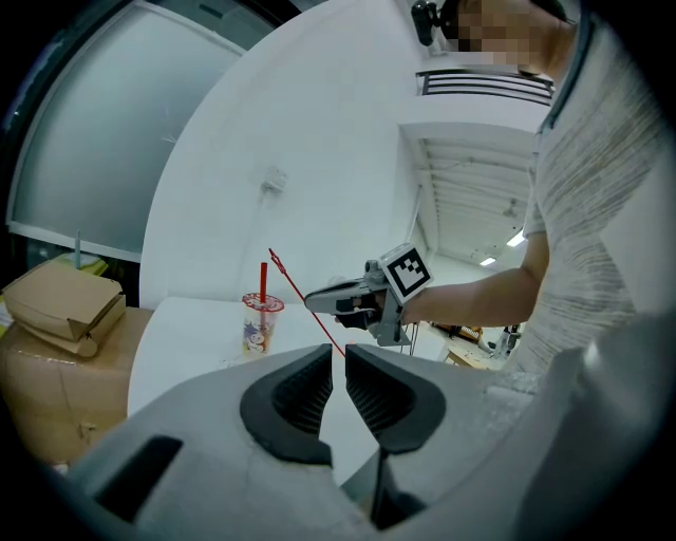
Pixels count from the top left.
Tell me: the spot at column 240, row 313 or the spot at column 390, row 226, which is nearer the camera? the spot at column 240, row 313
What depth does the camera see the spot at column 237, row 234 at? roughly 20.6 inches
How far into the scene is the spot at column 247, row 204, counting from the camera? roughly 20.5 inches
